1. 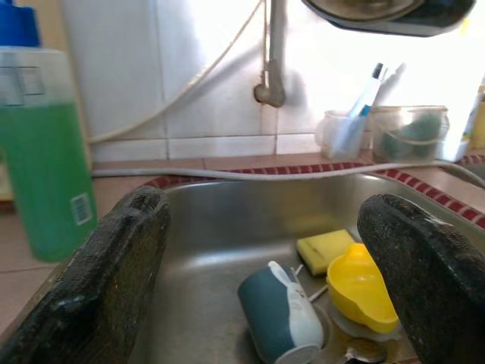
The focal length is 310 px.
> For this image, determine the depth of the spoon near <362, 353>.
359 millimeters.
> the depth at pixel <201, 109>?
496 millimeters.
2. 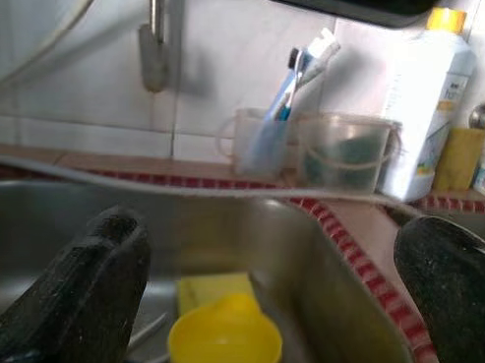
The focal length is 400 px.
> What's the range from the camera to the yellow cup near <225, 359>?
356 millimeters.
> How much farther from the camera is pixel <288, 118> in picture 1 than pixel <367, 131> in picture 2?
86 millimeters.
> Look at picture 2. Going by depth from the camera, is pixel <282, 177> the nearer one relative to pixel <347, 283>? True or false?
False.
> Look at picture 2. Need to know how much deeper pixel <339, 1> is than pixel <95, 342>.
402 millimeters.
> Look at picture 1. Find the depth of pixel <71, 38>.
420 millimeters.
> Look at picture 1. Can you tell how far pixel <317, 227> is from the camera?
526 millimeters.
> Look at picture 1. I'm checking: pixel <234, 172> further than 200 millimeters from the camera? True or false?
True.
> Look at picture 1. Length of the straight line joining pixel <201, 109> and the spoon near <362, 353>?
406 millimeters.
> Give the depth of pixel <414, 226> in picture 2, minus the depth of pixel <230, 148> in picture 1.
-434 millimeters.
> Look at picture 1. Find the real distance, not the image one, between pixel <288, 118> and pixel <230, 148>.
115 millimeters.
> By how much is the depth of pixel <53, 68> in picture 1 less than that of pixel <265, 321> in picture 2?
170 millimeters.
